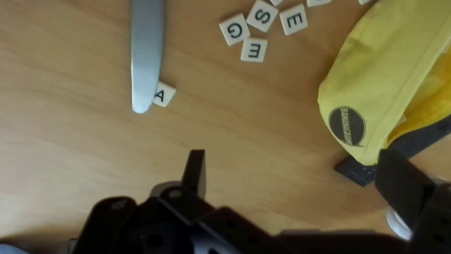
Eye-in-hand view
(1) To stop the yellow pouch from being pushed sideways into the tile near x=262, y=15, which side of the yellow pouch should a stopper go on, right or left, as the camera sees it? Return JSON.
Solution: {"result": "left"}
(2) Treated as a south-up map, would the tile near x=262, y=15 lie to the south of the yellow pouch? Return JSON.
Solution: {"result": "yes"}
(3) From the camera's view, does putting your hand on the left side of the tile near x=262, y=15 and pushing move the tile near x=262, y=15 toward the yellow pouch? Return JSON.
Solution: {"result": "yes"}
